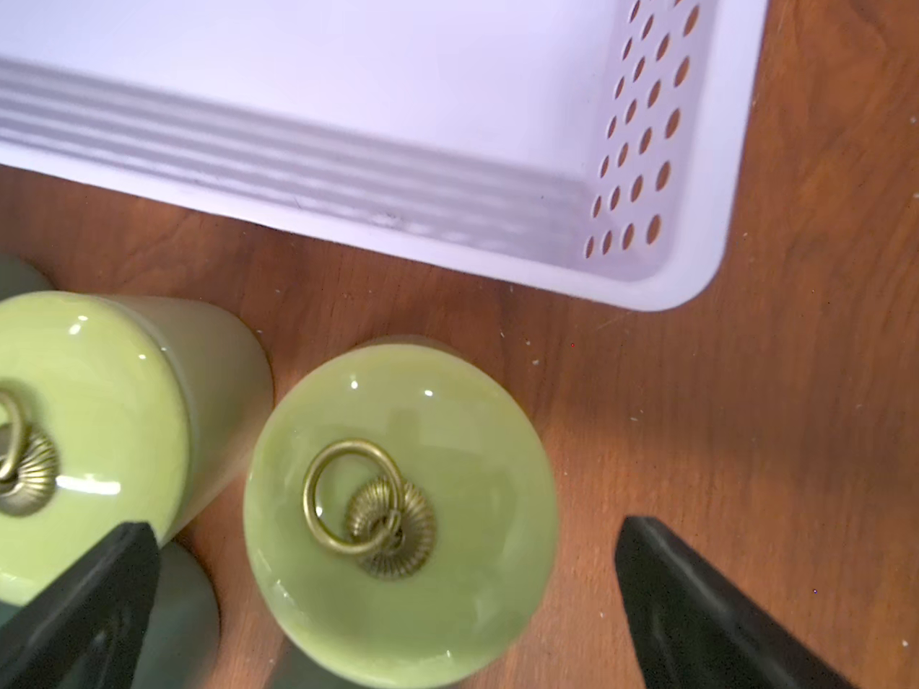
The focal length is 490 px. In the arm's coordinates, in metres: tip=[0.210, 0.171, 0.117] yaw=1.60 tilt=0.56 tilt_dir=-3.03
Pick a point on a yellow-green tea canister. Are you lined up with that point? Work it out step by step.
Yellow-green tea canister: pixel (438, 420)
Spot straight below the gripper: (398, 524)
Error right in the image ≈ 0.009 m
Error up in the image ≈ 0.020 m
Image right, in the arm's axes = (cos(yaw), sin(yaw)) = (cos(1.60), sin(1.60)) = (-0.029, 1.000)
Image up, in the arm's axes = (-sin(yaw), cos(yaw)) = (-1.000, -0.029)
Move = error right * image right + error up * image up = 0.009 * (-0.029, 1.000) + 0.020 * (-1.000, -0.029) = (-0.020, 0.008) m
New position = tip + move = (0.210, 0.171) + (-0.020, 0.008) = (0.190, 0.179) m
Length of the move = sqrt((-0.020)^2 + 0.008^2) = 0.022 m
Lined up (within 0.02 m)? 0.022 >= 0.02, so no
